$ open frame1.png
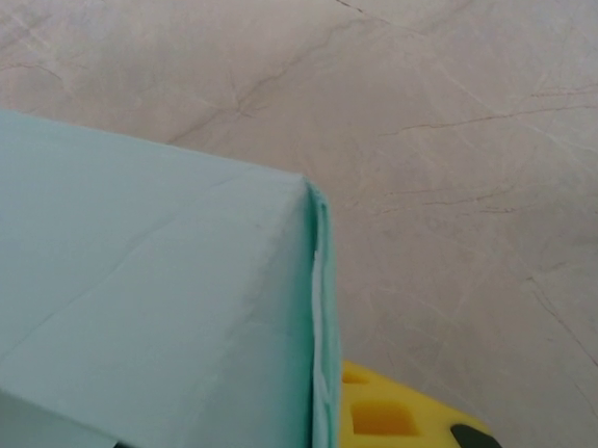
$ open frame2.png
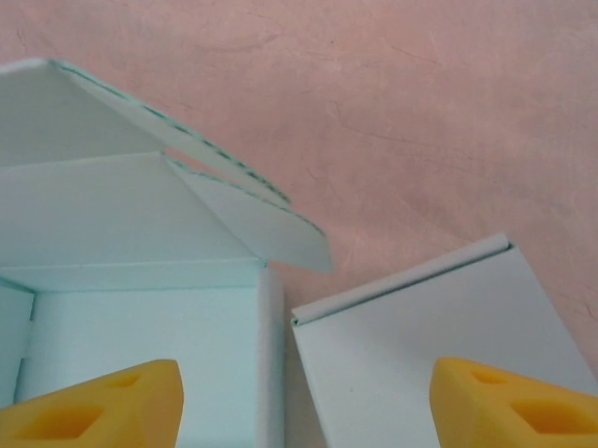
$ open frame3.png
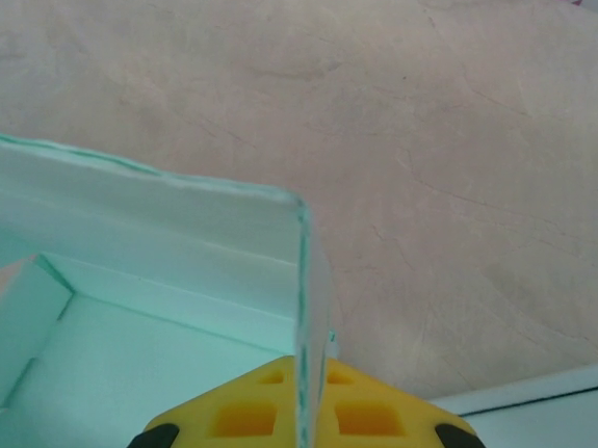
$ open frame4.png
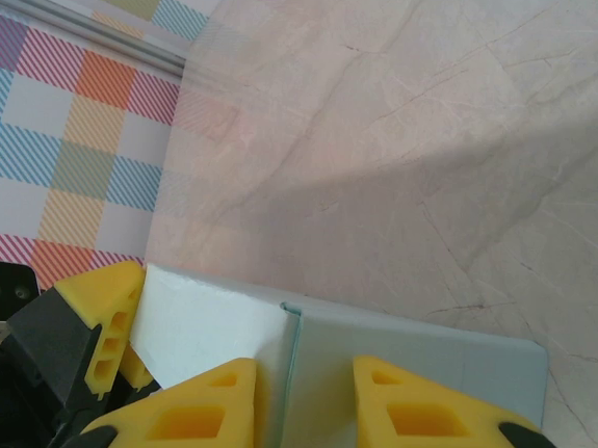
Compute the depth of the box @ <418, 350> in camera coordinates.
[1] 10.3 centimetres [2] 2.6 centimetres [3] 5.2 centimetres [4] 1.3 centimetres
1
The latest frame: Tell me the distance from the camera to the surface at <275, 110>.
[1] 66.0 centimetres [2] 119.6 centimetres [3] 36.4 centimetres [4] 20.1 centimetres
3
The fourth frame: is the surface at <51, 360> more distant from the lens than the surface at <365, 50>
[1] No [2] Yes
1
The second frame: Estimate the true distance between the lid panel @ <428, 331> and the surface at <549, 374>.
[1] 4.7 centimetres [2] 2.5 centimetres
1
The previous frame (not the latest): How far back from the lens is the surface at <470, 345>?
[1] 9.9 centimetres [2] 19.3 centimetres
2
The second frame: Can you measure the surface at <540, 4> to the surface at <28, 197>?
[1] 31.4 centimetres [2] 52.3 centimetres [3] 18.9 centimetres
1
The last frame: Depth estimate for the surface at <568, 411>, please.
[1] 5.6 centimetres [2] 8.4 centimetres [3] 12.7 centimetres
3
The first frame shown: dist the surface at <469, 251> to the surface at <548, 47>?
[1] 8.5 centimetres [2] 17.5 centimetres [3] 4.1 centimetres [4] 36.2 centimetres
1
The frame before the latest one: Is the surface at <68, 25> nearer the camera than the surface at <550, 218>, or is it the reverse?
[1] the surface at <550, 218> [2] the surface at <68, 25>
1
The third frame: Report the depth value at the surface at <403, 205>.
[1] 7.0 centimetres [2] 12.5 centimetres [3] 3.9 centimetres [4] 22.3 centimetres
4
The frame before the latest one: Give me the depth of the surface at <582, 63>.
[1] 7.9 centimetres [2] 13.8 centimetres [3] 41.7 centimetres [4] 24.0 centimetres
4
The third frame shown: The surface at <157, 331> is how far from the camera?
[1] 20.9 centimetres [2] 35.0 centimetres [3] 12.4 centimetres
1
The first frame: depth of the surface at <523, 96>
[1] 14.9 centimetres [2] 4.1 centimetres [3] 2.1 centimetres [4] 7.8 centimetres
1
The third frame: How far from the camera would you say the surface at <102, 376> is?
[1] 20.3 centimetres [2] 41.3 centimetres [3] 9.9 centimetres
1
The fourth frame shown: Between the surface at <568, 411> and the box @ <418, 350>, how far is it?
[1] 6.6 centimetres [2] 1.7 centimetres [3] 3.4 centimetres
1
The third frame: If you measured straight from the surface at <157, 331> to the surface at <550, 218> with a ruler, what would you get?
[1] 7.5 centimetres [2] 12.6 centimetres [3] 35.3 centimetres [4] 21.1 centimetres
4
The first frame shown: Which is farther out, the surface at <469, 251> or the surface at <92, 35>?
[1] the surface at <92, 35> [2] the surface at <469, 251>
1
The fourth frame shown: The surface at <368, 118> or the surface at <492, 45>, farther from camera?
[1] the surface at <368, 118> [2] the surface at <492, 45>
1
